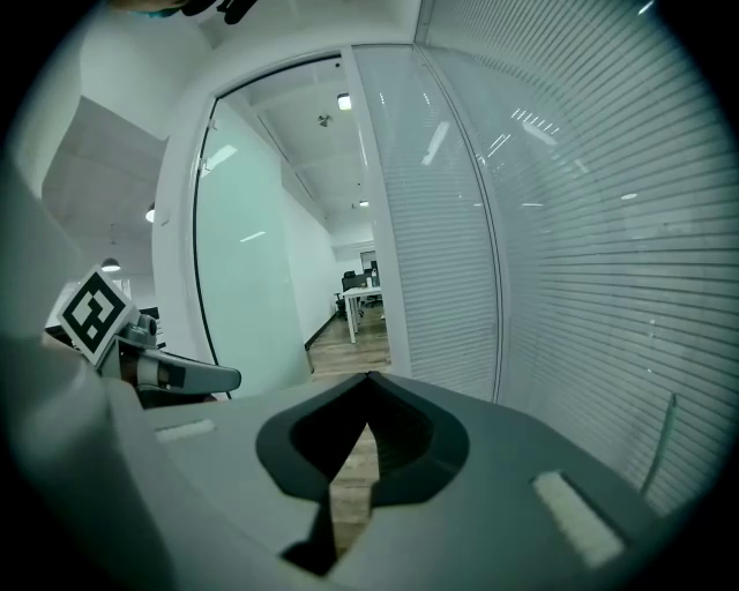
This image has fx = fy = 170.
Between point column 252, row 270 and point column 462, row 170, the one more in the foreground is point column 462, row 170.
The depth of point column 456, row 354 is 64 cm.
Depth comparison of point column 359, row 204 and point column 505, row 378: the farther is point column 359, row 204.
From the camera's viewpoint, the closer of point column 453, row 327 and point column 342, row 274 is point column 453, row 327.
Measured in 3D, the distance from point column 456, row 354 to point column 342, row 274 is 461 cm.
